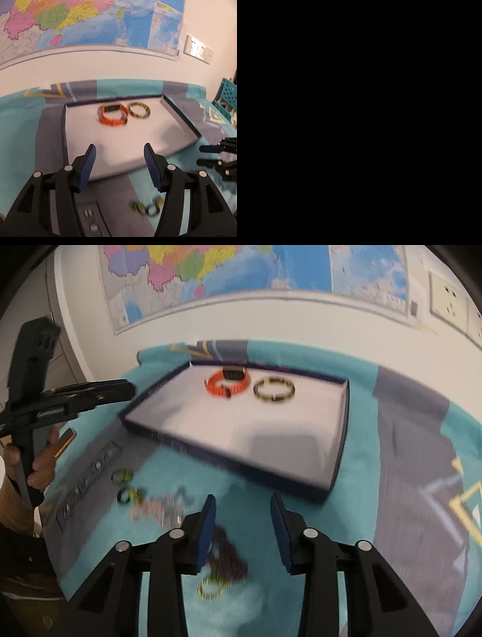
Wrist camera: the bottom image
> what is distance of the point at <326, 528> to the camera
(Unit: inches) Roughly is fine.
Seen from the camera, the point at <326, 528> lies at a depth of 5in.
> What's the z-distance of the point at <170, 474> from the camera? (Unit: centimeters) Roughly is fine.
The estimated depth of the point at <170, 474> from the camera is 19cm.
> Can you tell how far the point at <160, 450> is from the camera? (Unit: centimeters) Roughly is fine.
Seen from the camera, the point at <160, 450> lies at a depth of 22cm.
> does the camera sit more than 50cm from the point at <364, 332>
No
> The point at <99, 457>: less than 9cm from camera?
No
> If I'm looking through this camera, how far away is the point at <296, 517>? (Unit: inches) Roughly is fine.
The point at <296, 517> is at a depth of 4in.
